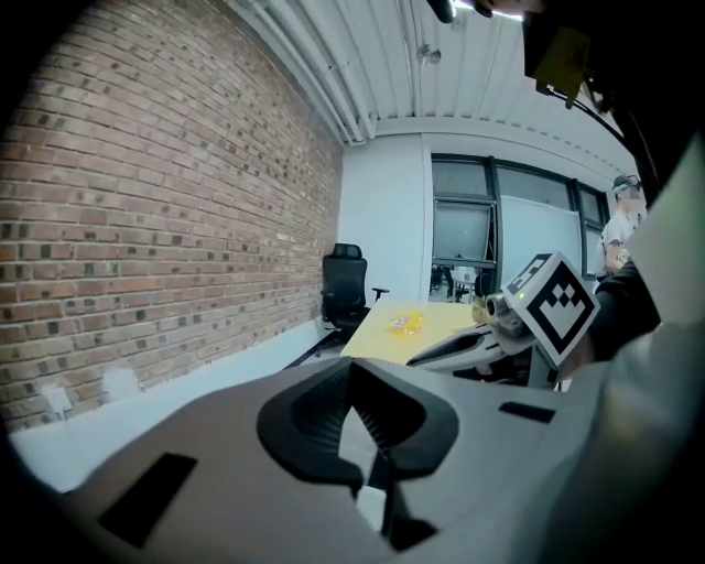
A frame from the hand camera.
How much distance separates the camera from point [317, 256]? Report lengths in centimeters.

166.7 cm from the camera.

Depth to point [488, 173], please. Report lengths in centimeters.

About 175.2 cm from the camera.

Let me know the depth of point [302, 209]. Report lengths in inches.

It's 52.9 in away.

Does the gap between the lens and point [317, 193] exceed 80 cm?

yes

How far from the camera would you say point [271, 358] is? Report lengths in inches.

Approximately 42.6 in.

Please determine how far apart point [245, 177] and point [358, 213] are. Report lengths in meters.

The distance is about 1.437 m.

